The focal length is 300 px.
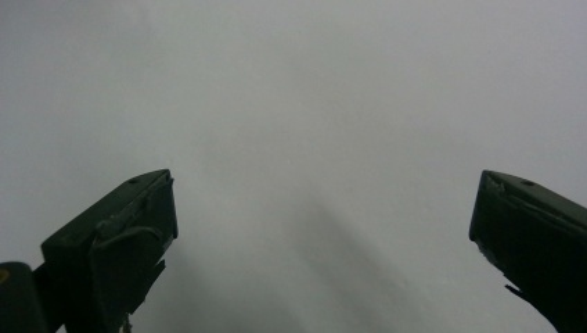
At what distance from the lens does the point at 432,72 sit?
0.191 meters

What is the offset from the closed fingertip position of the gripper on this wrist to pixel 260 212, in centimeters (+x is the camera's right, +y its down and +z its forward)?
(-2.6, 1.8, 4.6)

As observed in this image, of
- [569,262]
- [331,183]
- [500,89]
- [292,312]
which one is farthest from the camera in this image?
[500,89]

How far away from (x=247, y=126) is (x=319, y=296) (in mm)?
99

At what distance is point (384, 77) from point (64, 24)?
0.687 feet

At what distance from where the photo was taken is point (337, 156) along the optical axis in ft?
0.558

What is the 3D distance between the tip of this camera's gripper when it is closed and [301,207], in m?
0.050

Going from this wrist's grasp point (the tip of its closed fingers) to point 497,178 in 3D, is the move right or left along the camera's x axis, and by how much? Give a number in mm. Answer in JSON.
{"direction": "right", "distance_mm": 45}

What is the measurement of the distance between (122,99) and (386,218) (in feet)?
0.547

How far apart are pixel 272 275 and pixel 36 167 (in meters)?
0.141

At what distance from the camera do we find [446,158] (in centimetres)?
17.1

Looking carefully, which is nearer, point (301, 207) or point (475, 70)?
point (301, 207)

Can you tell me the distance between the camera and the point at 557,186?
168 millimetres

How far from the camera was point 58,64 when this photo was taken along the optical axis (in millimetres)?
185

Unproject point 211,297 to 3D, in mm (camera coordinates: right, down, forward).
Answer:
(-40, 63, 145)

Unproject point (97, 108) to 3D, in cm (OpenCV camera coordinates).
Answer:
(-11.5, -3.4, 17.6)

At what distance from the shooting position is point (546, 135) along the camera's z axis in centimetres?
17.8

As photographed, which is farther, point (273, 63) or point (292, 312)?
point (273, 63)

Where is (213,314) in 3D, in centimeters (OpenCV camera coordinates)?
(-3.8, 7.0, 14.3)

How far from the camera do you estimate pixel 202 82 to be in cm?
18.4

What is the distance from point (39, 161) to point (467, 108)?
0.249 m

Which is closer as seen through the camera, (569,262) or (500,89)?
(569,262)

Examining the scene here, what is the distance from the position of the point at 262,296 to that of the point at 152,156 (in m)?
0.096

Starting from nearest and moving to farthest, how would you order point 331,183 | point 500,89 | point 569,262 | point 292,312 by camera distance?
point 569,262, point 292,312, point 331,183, point 500,89

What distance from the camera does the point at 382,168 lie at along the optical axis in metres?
0.168

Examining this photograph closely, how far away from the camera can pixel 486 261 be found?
153 millimetres

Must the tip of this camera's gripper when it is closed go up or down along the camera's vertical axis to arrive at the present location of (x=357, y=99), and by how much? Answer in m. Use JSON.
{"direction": "up", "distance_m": 0.047}
